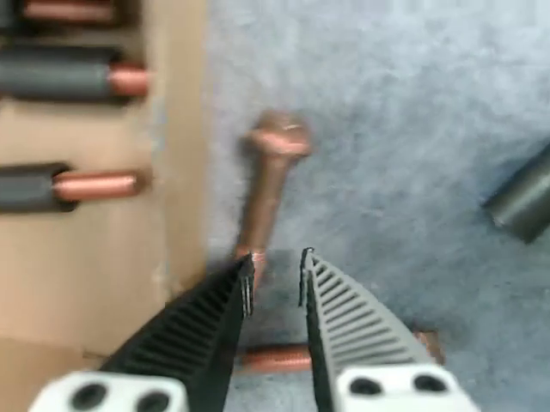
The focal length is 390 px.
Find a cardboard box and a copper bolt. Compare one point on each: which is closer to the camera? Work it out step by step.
Cardboard box: at (87, 275), depth ≈ 15.9 cm
Copper bolt: at (279, 135), depth ≈ 12.1 cm
Depths: 12.1 < 15.9
Answer: copper bolt
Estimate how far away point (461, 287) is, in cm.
14.3
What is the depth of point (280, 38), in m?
0.122
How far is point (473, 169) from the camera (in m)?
0.128
